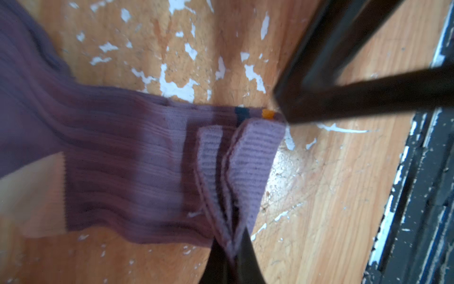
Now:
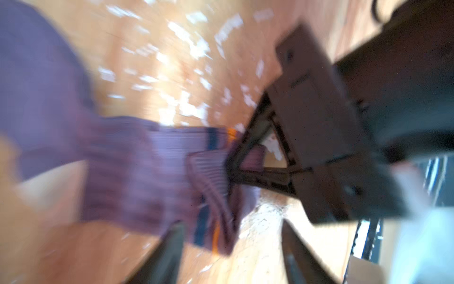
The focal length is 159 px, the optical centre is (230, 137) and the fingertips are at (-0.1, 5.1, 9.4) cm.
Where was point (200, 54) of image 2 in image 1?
[178, 6]
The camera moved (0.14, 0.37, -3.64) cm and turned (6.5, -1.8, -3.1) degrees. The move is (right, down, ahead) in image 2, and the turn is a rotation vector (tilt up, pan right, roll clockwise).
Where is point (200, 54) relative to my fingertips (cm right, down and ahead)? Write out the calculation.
Same point in image 1: (178, 6)
Lens distortion: small
With the camera's turn undone = (178, 6) rotated by (-6.5, 1.8, 3.1) degrees = (193, 33)
Disparity in y = 33 - 54 = -21 px
Pixels from centre = 33 - 137 = -104 px
Depth = (focal length · move down - pixels from centre · move ahead) / disparity = (159 · 0.37 - (-104) · (-3.64)) / (-21) = (58.83 - 378.56) / (-21) = -319.73 / (-21) = 15.2 cm
Right of the camera ≈ -2.9 cm
Down from the camera ≈ -7.4 cm
Offset = (right, down, depth) - fingertips = (-2.9, -7.4, 15.2) - (-0.1, 5.1, 9.4) = (-2.8, -12.5, 5.8) cm
Is that point where the fingertips would close? no
